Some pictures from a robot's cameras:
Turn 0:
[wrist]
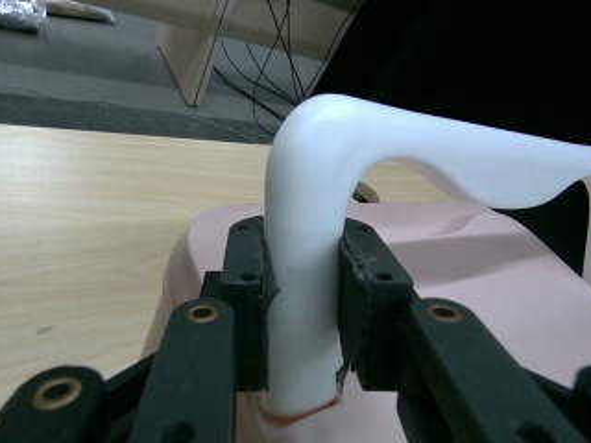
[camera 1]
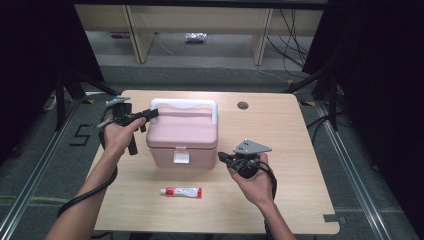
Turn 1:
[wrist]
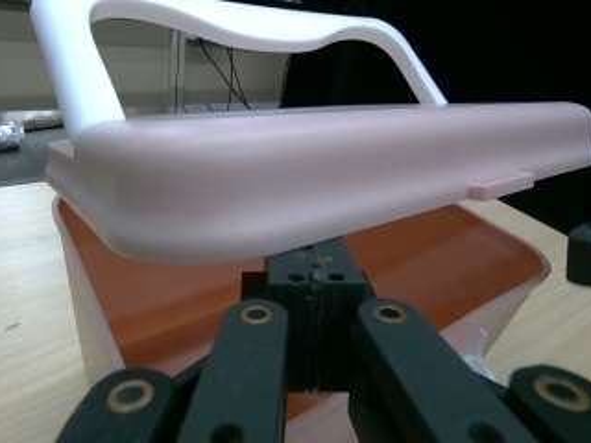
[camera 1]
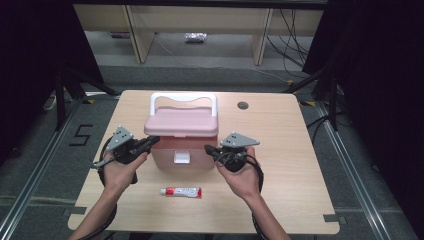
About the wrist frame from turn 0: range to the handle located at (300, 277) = 0.089 meters.
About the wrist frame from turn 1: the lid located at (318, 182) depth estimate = 0.091 meters.
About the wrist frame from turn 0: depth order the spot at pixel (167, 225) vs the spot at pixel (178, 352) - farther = The spot at pixel (167, 225).
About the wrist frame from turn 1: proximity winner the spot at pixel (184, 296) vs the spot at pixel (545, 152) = The spot at pixel (545, 152).
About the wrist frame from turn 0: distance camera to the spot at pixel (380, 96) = 1.405 meters.
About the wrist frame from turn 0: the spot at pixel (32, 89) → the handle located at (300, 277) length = 1.640 meters.
